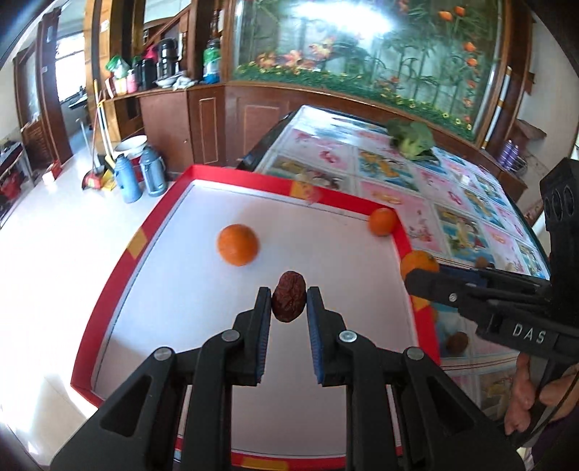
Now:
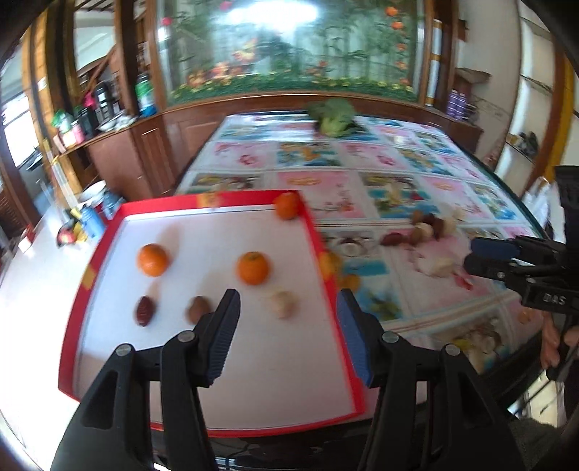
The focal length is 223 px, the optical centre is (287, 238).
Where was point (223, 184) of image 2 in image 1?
[307, 176]
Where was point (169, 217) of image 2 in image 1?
[249, 196]
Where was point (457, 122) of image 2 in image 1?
[506, 172]
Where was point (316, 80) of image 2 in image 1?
[384, 94]
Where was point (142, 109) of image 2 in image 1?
[205, 75]
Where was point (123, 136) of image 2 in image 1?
[179, 97]
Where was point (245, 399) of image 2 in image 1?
[330, 424]
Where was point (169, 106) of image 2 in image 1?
[233, 80]
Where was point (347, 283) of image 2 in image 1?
hidden
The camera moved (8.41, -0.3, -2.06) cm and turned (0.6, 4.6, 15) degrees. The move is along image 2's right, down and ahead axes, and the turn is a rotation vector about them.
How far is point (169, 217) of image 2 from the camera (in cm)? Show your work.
Same point in image 1: (249, 196)
Lens distortion: too large to triangulate
Depth by eye ≈ 27.4 cm
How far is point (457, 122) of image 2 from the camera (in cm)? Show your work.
Same point in image 1: (506, 172)
Lens distortion: too large to triangulate
Depth by eye ≈ 108.0 cm
